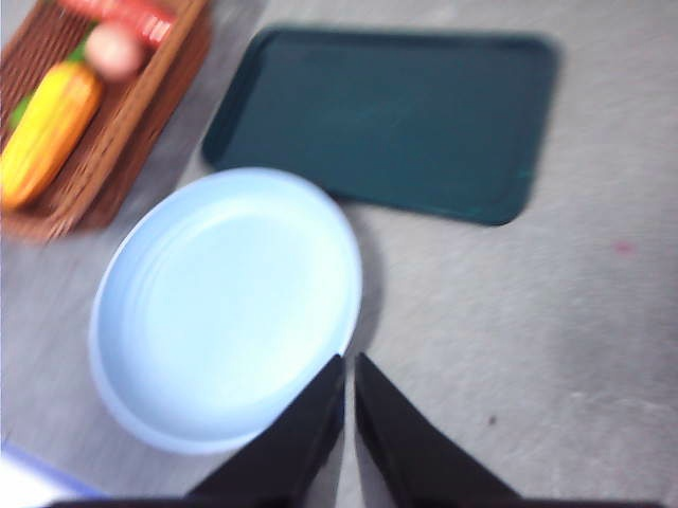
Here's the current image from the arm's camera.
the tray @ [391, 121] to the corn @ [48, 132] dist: 0.296 metres.
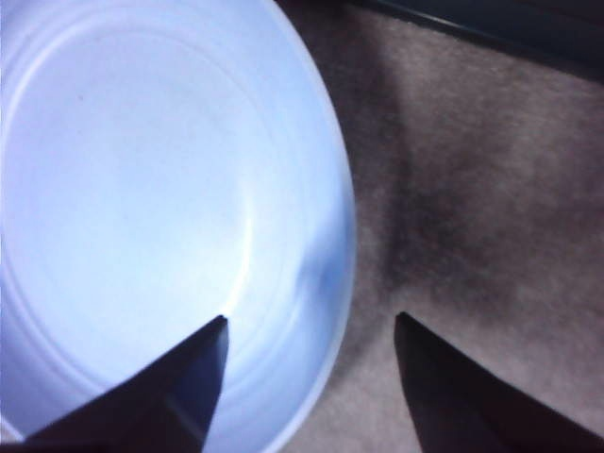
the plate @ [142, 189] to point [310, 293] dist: 0.077 metres.
